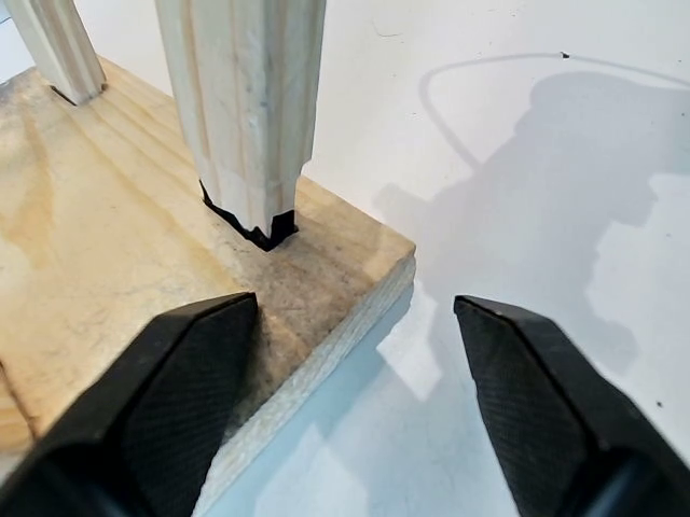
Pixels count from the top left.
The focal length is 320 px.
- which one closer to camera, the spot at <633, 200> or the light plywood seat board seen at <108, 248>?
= light plywood seat board seen at <108, 248>
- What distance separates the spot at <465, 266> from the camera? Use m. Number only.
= 0.139
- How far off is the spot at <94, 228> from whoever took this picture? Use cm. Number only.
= 11.8
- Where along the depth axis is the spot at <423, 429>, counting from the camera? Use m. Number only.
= 0.108
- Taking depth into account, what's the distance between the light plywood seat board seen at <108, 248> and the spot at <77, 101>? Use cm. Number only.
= 10.9
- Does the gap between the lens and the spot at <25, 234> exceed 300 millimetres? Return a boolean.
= false
